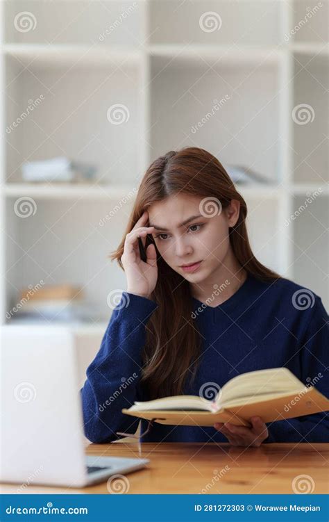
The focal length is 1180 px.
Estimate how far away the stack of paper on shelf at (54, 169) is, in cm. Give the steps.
Edges: (21, 170), (97, 169)
Real size: about 16.7 cm
Size in the image = sqrt((97 - 21)^2 + (170 - 169)^2) = 76 px
Depth = focal length * real size / size in the image = 1180 * 16.7 / 76 = 259.3 cm
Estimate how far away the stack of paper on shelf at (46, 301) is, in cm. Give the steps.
Edges: (12, 308), (90, 308)
Real size: about 17.3 cm
Size in the image = 90 - 12 = 78 px
Depth = focal length * real size / size in the image = 1180 * 17.3 / 78 = 261.7 cm
